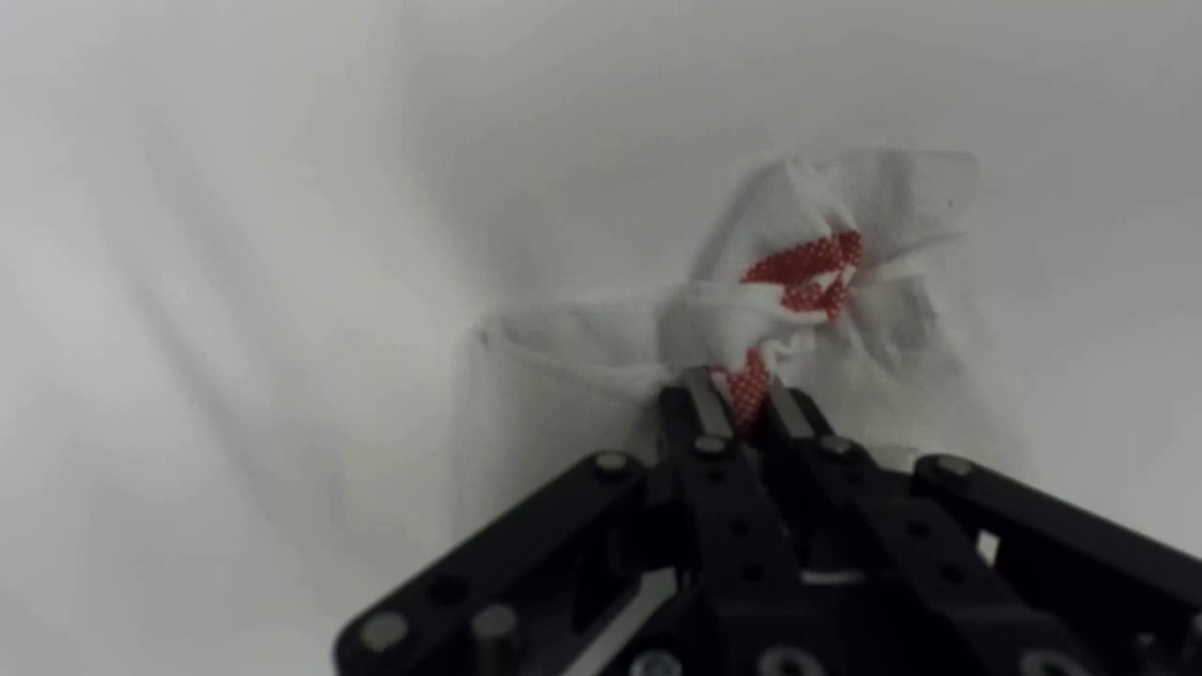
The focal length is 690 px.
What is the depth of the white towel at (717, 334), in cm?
17.8
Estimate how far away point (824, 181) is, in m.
0.167
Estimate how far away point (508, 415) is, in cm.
18.8
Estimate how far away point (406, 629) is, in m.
0.083
